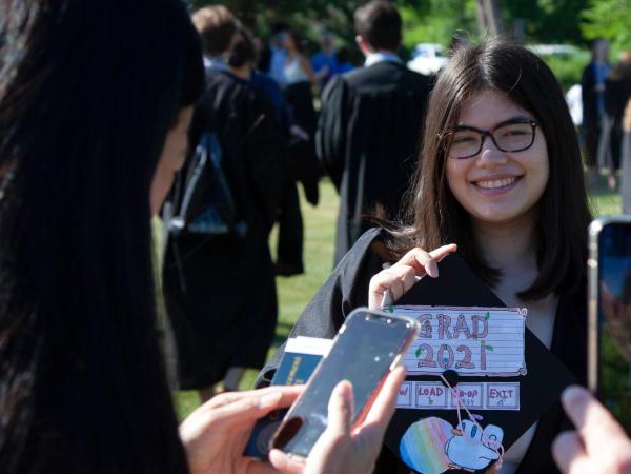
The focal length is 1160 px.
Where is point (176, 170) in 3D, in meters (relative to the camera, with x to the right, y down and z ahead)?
(-0.19, -0.09, 1.62)

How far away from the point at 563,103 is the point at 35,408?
6.86 ft

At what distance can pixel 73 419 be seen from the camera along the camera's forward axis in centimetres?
132

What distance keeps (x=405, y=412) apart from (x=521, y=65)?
1.04m

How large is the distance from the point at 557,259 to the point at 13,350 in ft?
5.96

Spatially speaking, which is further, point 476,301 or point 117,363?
point 476,301

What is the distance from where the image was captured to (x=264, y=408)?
1806 millimetres

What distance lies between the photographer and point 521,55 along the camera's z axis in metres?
3.07

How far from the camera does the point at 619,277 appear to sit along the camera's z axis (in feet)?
5.01

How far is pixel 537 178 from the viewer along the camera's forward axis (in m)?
3.00

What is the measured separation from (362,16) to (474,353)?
5705mm

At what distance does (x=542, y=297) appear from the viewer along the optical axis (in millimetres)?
2788

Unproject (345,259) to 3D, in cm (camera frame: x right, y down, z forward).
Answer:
(7, 6, 284)

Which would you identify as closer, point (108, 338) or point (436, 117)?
point (108, 338)

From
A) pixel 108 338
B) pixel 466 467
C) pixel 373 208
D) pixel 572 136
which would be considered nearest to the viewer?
pixel 108 338

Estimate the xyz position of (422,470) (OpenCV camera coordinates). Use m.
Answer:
(0.23, 0.49, 2.44)

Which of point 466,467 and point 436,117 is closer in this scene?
point 466,467

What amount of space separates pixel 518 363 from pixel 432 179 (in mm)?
718

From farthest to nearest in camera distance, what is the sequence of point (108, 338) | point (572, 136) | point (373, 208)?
point (373, 208)
point (572, 136)
point (108, 338)

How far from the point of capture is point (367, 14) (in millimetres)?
7901

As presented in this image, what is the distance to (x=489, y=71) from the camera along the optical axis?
3001 mm

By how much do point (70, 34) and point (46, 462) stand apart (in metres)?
0.49

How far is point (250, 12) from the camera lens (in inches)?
1037
